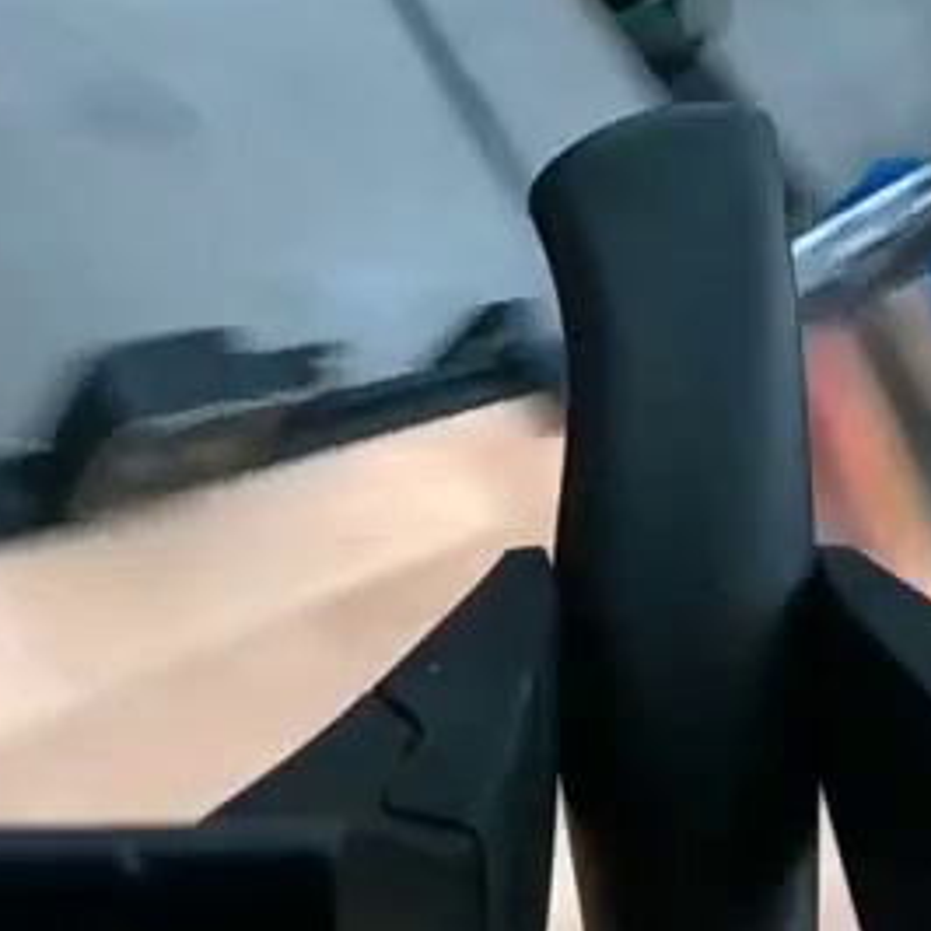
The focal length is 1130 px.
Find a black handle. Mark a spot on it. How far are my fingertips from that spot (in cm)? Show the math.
Where the fingertips would meet: at (677, 589), depth ~ 10.9 cm
Black handle: at (656, 204), depth ~ 10.2 cm
Ahead = object depth - fingertip depth = 10.2 - 10.9 = -0.7 cm
Right of the fingertips ~ -0.3 cm
Down from the fingertips ~ -3.6 cm
Straight-line distance = sqrt(ahead**2 + right**2 + down**2) = sqrt((-0.7)**2 + (-0.3)**2 + (-3.6)**2) = 3.7 cm
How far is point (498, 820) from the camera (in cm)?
6.1
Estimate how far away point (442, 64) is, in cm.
221.6
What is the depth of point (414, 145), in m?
2.018
